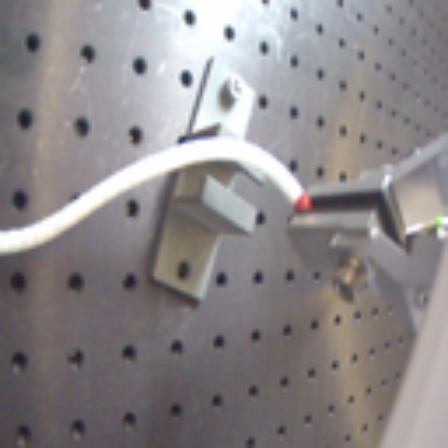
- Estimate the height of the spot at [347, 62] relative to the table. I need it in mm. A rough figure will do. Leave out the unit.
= 0
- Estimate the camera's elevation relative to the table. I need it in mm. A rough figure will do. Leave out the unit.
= 154
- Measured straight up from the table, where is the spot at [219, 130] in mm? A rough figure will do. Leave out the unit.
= 27
